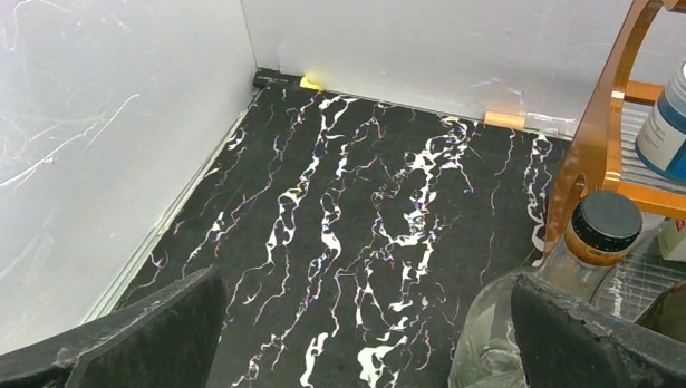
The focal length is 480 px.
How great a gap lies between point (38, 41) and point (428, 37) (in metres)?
0.403

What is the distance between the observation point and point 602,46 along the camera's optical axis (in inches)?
20.78

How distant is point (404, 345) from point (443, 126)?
11.83 inches

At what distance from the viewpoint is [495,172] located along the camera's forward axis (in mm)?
560

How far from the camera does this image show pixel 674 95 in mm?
317

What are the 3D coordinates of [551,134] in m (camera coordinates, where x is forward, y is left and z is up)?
(0.597, -0.264, 0.075)

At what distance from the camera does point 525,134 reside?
0.599 meters

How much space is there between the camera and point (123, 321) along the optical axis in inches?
3.95

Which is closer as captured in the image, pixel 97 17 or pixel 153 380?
pixel 153 380

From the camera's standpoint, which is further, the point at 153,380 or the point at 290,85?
the point at 290,85

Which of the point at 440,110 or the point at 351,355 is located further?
the point at 440,110

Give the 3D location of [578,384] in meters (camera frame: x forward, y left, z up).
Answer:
(0.097, -0.050, -0.040)

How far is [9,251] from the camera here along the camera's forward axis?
406 millimetres

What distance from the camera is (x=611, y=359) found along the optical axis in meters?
0.083

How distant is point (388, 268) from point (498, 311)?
8.02 inches

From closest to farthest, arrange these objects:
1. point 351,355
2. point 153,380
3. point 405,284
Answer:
point 153,380 < point 351,355 < point 405,284

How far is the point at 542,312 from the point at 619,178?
252 mm

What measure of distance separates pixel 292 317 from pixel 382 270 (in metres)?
0.100

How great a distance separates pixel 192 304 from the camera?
12.5 centimetres

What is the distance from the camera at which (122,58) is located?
47.6 cm

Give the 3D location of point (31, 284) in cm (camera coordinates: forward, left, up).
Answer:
(43.5, 27.4, -8.1)

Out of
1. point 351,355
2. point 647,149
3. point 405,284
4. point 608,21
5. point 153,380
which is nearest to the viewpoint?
point 153,380

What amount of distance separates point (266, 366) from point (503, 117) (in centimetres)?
41.8
